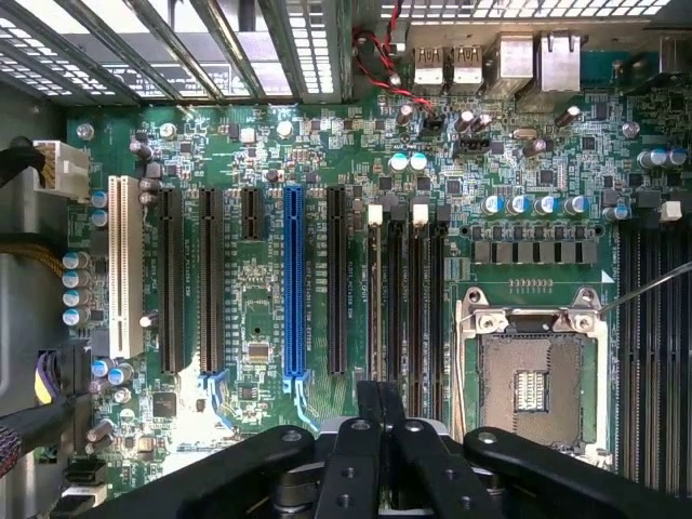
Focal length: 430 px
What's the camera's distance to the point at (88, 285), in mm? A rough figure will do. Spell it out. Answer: Two hundred ten millimetres.
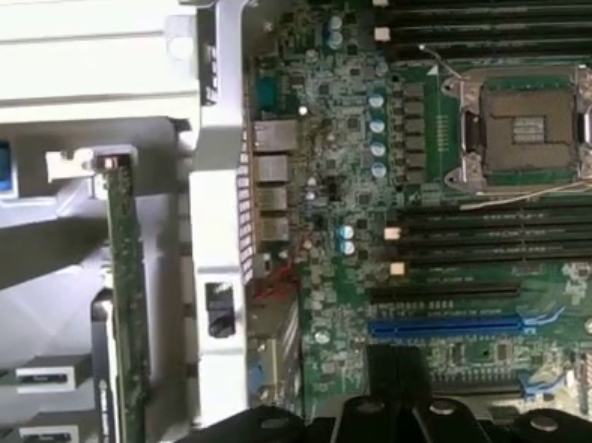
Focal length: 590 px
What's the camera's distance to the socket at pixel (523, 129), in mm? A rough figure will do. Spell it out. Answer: Three hundred forty-one millimetres.
